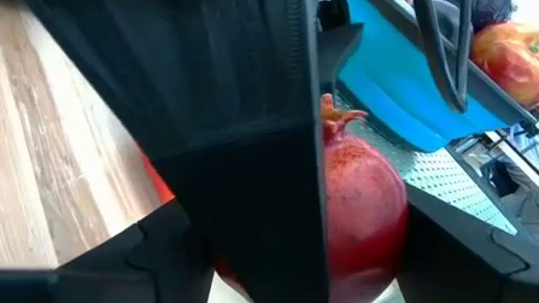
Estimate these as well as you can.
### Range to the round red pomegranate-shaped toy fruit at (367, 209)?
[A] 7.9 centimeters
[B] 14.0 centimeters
A

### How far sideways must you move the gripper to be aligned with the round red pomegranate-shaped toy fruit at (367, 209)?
1.0 centimeters right

